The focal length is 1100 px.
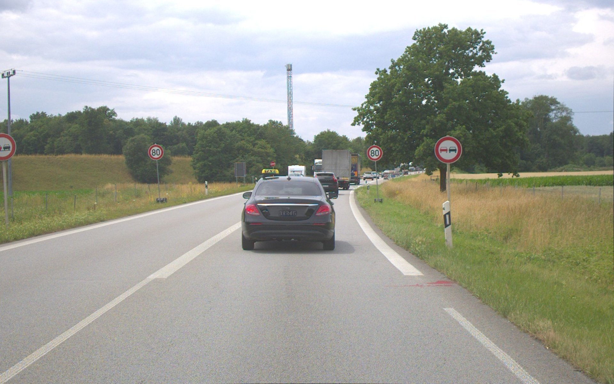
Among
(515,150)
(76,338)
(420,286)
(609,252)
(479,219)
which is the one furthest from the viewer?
(515,150)

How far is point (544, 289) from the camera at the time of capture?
13.4 meters

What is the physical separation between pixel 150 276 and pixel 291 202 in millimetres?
4831

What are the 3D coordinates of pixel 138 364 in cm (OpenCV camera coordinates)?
(-131, 137, 861)

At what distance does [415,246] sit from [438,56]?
5445 centimetres

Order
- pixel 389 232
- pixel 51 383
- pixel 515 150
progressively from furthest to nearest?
pixel 515 150, pixel 389 232, pixel 51 383

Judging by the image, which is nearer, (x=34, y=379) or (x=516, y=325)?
(x=34, y=379)

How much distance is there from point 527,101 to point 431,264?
6137 cm

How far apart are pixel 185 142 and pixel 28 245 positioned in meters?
31.2

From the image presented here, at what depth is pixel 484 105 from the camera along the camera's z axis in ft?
248

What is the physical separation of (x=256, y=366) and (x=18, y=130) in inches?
904

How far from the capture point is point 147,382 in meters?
7.98

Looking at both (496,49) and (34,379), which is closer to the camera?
(34,379)

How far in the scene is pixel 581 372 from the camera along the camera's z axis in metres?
8.41

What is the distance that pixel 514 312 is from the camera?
37.2ft

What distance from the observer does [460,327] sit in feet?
35.2

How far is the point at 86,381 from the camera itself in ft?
25.9

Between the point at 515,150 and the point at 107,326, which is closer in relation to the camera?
the point at 107,326

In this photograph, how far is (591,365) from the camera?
828 centimetres

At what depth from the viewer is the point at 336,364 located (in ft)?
28.4

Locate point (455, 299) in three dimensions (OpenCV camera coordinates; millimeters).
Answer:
(1793, 1315, 13010)

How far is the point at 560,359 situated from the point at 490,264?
743 cm

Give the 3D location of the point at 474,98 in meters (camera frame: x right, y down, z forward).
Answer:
(11.16, -5.89, 72.32)
